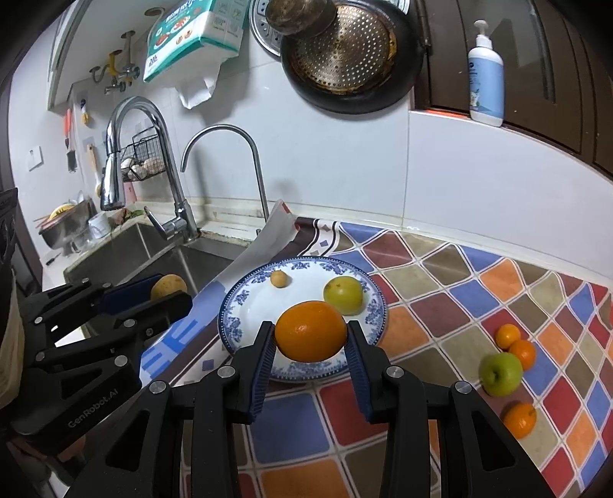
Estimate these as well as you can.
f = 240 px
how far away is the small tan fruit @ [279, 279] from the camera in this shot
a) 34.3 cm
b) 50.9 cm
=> a)
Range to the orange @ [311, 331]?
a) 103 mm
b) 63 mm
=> a)
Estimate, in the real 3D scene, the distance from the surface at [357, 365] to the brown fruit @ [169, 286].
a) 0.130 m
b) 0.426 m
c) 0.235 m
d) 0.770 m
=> a)
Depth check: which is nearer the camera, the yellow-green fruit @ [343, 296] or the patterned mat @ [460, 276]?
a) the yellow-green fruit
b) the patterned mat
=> a)
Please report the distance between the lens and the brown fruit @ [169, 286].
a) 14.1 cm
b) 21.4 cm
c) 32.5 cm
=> a)
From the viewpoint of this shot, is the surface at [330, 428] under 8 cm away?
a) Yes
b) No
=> b)
